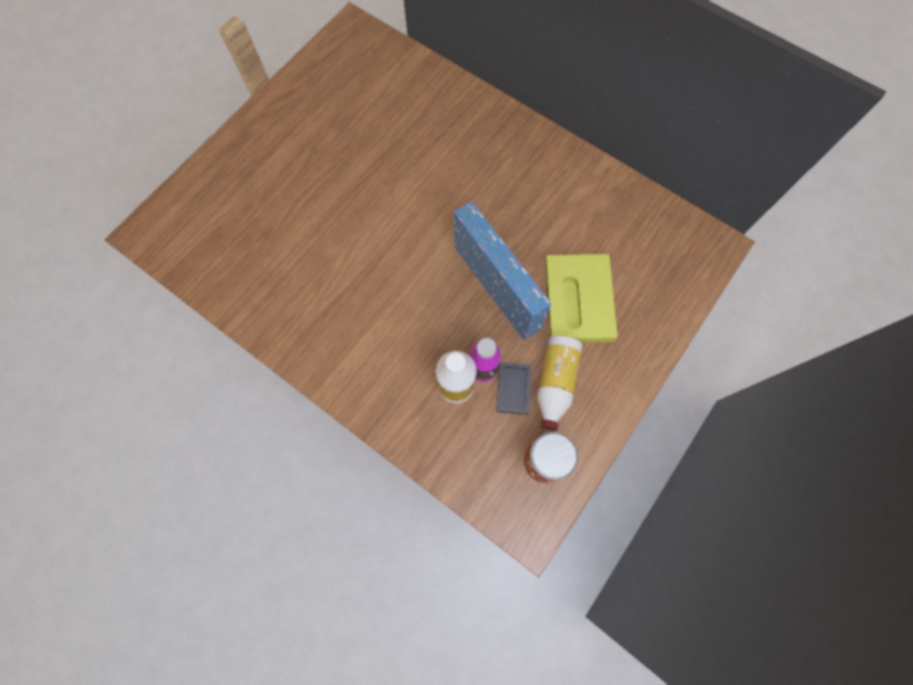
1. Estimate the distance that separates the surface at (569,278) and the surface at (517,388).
24.1 cm.
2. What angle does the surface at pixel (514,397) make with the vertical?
90°.
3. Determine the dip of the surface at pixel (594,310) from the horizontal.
0°.
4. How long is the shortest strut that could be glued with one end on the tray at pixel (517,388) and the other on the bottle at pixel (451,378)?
4.4 cm.
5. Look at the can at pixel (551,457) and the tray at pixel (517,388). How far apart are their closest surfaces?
5.0 cm.
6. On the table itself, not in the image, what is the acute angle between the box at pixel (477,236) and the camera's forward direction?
33°.
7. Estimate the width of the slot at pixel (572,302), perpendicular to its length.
3.1 cm.
